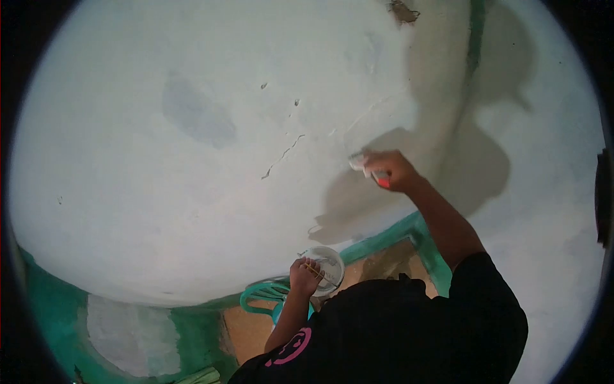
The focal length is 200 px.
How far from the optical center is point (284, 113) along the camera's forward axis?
319 millimetres

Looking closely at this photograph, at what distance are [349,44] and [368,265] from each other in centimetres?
203.8

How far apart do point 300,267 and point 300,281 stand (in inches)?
1.97

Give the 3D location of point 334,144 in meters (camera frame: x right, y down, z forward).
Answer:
(0.054, -0.120, 0.429)

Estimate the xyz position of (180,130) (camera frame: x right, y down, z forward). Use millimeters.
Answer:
(-213, -111, 258)

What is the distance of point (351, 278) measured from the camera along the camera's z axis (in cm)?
171.1

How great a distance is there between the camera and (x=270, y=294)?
1.34m

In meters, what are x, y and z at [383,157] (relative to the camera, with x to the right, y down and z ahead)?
(0.147, -0.082, 0.372)

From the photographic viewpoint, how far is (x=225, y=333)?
182.2 cm

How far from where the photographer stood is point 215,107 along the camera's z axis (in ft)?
0.85

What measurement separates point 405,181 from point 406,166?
0.03 m

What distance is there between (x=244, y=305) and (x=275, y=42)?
1508 mm

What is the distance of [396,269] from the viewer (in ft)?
5.58

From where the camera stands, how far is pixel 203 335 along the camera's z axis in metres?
1.54

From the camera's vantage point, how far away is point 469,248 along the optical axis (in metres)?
0.30

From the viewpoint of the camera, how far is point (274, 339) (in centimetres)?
40.3

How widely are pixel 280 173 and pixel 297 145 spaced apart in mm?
85
